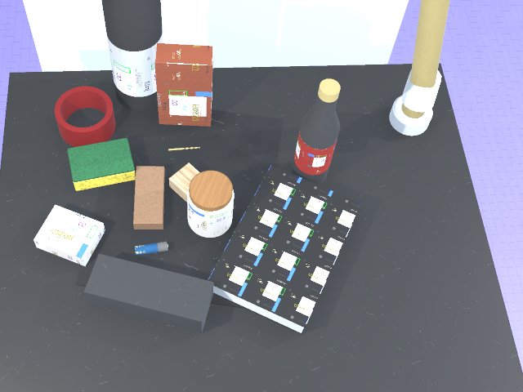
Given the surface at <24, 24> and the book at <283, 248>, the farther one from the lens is the surface at <24, 24>.
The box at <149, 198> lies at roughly 47.4 inches from the camera.
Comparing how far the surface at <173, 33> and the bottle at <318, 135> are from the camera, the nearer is the bottle at <318, 135>.
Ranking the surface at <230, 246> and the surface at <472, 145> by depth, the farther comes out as the surface at <472, 145>.
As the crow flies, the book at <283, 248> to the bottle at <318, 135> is 7.2 inches.
